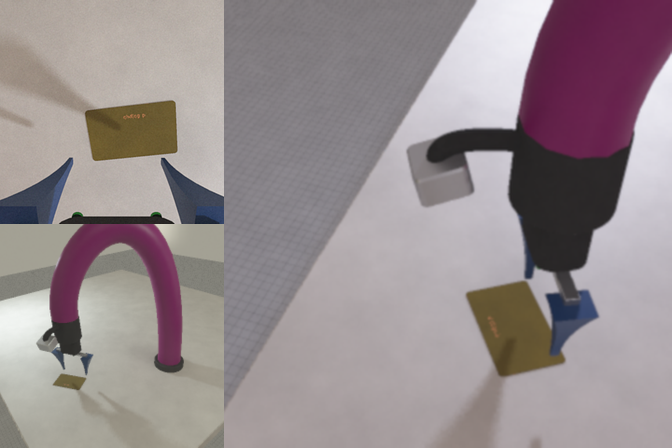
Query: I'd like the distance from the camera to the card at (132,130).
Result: around 17.0 cm
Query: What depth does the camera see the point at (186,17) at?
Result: around 14.3 cm
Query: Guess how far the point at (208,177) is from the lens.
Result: around 18.0 cm
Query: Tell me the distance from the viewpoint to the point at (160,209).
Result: around 19.3 cm
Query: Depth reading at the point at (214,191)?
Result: around 18.3 cm
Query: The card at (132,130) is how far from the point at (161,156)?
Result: around 4.1 cm
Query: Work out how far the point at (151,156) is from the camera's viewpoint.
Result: around 17.7 cm
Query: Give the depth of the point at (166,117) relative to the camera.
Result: around 16.5 cm
